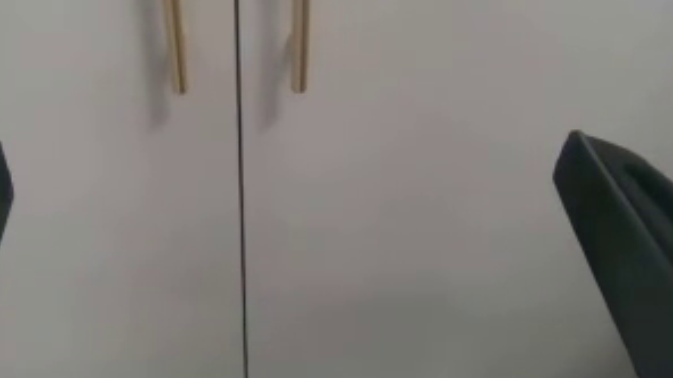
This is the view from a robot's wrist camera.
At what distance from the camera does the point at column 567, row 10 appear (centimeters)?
47.5 cm

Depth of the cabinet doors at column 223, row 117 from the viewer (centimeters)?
48.9 cm

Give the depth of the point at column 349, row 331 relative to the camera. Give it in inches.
26.2 in

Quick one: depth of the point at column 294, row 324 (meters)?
0.649 m

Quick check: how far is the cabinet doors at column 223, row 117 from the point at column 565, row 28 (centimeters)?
22.4 cm

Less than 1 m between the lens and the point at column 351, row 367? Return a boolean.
true

